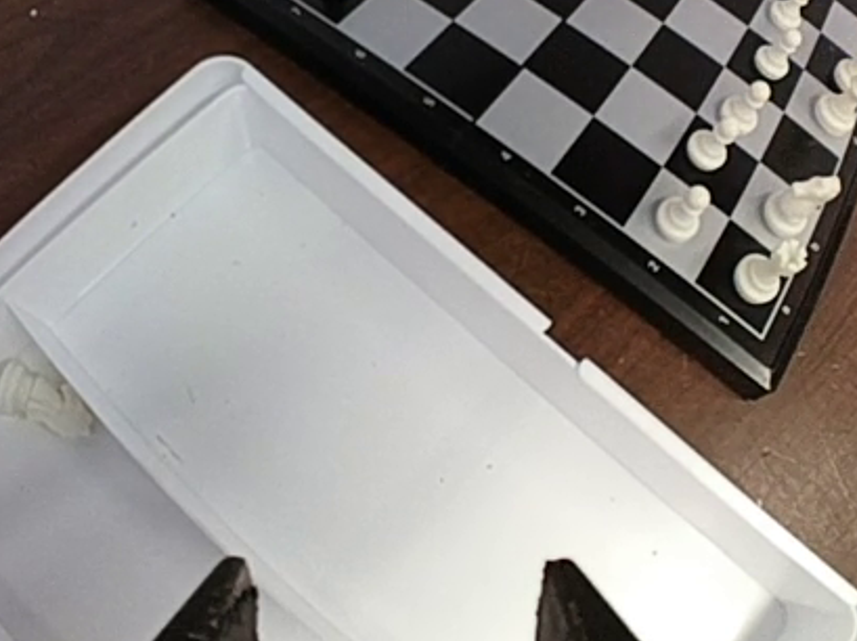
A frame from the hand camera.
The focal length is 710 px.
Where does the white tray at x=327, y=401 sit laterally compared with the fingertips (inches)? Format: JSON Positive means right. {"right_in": -0.9}
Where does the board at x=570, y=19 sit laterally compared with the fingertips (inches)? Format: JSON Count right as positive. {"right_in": 2.7}
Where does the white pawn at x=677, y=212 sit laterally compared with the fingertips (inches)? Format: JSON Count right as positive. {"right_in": 3.7}
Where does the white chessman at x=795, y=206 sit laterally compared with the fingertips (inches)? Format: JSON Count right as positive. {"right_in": 5.6}
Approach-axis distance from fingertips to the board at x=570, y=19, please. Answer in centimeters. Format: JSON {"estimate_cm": 21.6}
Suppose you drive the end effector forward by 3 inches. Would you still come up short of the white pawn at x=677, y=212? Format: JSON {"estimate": true}
